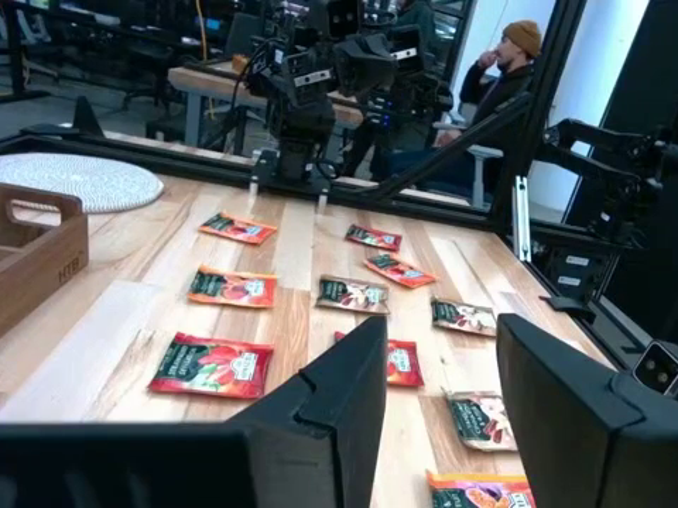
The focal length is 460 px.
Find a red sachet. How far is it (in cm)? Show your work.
Pixel: (211, 366)
Opposite edges: (162, 361), (265, 375)
Apparent span = √((265 - 162)² + (375 - 361)²) = 104 px
Actual span ≈ 7.4 cm
Depth = focal length × actual span / apparent span = 460 × 7.4 / 104 = 32.7 cm
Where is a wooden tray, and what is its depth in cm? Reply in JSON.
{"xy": [16, 258], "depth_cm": 32.2}
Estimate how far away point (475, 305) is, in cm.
52.8
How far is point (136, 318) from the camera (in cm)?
36.9
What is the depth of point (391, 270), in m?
0.566
